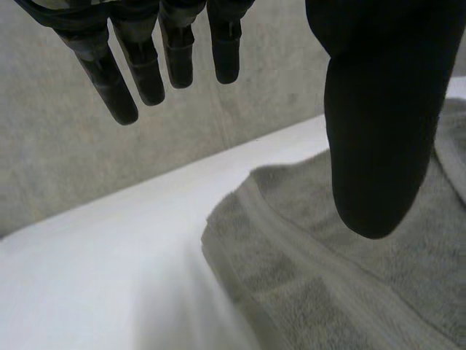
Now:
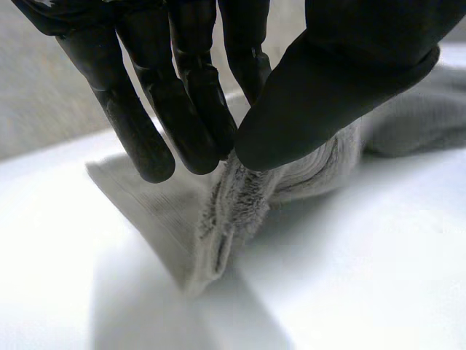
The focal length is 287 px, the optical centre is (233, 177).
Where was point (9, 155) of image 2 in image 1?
[54, 212]
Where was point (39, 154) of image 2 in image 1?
[78, 211]
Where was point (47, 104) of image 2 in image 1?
[85, 166]
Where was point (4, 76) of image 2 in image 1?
[51, 145]
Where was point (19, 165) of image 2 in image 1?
[60, 222]
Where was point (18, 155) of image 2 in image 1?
[61, 212]
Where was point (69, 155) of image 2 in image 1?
[102, 212]
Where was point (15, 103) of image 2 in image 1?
[59, 167]
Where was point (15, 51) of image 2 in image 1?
[60, 124]
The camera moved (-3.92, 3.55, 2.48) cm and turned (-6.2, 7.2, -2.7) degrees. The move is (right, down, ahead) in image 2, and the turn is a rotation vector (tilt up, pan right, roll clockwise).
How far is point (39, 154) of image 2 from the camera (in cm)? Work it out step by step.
Match in image 1: (78, 211)
Lens distortion: small
With the camera's turn undone = (78, 211) rotated by (6.2, -7.2, 2.7) degrees = (28, 172)
Parallax in y = 172 - 154 = 18 px
Pixels from centre = 172 - 177 = -5 px
Depth = (focal length · move down - pixels from centre · move ahead) / parallax = (287 · 3.55 - (-5) · 2.48) / 18 = (1018.85 - (-12.4)) / 18 = 1031.25 / 18 = 57.3 cm
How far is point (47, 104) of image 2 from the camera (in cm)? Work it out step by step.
Match in image 1: (85, 166)
Lens distortion: small
With the camera's turn undone = (85, 166) rotated by (6.2, -7.2, 2.7) degrees = (35, 124)
Parallax in y = 124 - 104 = 20 px
Pixels from centre = 124 - 177 = -53 px
Depth = (focal length · move down - pixels from centre · move ahead) / parallax = (287 · 3.55 - (-53) · 2.48) / 20 = (1018.85 - (-131.44)) / 20 = 1150.29 / 20 = 57.5 cm
